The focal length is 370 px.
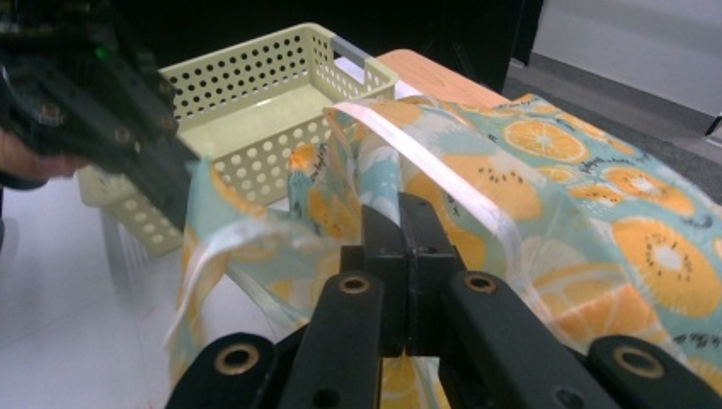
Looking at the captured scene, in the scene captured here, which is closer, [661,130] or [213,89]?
[213,89]

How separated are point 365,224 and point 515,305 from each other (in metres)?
0.040

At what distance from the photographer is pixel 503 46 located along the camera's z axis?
48.27 inches

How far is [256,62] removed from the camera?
0.477 metres

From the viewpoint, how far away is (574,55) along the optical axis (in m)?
1.479

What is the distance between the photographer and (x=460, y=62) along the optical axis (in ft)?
4.406

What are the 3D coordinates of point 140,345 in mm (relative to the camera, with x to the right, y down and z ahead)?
(-169, 108, 283)

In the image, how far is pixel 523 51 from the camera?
1647 mm

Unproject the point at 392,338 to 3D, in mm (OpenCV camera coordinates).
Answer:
(7, 29, 81)

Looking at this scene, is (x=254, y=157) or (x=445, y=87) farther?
(x=445, y=87)

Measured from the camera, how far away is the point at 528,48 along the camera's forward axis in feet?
5.321

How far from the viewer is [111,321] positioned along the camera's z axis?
0.300 meters

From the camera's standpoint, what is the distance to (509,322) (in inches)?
2.41

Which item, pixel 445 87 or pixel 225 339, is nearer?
pixel 225 339

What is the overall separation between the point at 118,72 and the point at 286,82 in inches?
14.67

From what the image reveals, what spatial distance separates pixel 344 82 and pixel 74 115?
0.343 meters

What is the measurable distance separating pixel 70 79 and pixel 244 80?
13.63 inches
